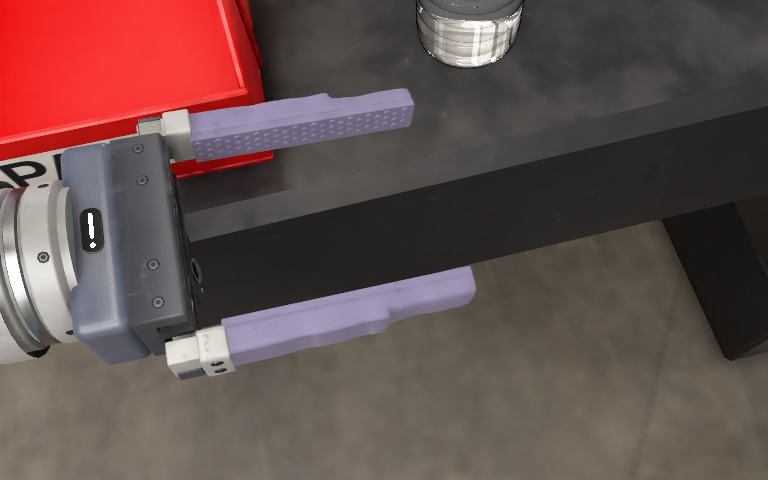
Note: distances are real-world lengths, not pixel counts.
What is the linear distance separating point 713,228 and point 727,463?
0.47 metres

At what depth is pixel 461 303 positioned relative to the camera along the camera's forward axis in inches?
10.71

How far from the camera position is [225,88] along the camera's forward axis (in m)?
0.41

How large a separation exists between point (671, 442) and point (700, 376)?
15.8 centimetres

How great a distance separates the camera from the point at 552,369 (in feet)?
4.72

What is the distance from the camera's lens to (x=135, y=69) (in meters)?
0.42

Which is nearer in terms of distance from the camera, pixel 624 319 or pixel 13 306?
pixel 13 306

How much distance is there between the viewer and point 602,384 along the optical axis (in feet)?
4.66

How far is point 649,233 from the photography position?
5.096ft

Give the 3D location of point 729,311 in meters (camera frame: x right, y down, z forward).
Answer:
(0.700, 0.145, 1.352)

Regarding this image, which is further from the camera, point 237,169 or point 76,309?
point 237,169

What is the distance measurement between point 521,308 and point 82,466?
3.309 feet

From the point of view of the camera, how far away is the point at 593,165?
1.366 feet

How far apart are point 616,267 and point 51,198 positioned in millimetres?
1440

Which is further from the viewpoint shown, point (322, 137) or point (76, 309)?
point (322, 137)

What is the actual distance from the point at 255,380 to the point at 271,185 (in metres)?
1.16

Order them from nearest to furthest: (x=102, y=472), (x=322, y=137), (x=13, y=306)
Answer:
(x=13, y=306) < (x=322, y=137) < (x=102, y=472)

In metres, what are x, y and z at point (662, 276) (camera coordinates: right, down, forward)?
(0.630, 0.083, 1.509)

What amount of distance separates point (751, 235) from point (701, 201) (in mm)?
793

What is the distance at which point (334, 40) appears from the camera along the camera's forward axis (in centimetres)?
42.2

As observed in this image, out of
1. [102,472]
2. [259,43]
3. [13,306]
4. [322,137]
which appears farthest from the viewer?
[102,472]

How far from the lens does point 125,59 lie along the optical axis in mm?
420

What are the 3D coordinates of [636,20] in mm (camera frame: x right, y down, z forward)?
(157, -137, 415)
